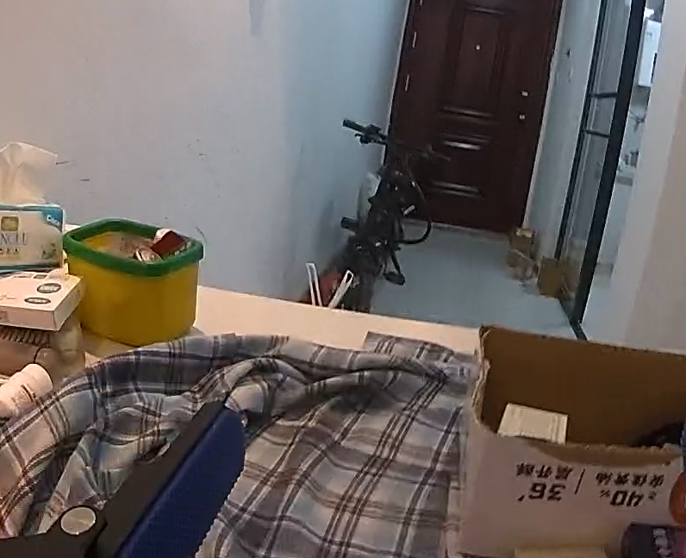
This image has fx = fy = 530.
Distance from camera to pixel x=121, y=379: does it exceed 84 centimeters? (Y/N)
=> N
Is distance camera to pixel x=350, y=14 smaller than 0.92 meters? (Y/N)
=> N
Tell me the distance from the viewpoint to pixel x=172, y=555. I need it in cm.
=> Depth: 8.2 centimeters.
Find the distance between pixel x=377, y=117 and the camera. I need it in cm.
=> Estimated at 355.7 centimeters.
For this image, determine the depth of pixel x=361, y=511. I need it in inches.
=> I'd say 12.3 inches.
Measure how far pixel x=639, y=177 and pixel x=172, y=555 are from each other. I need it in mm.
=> About 1873 millimeters, straight-line.
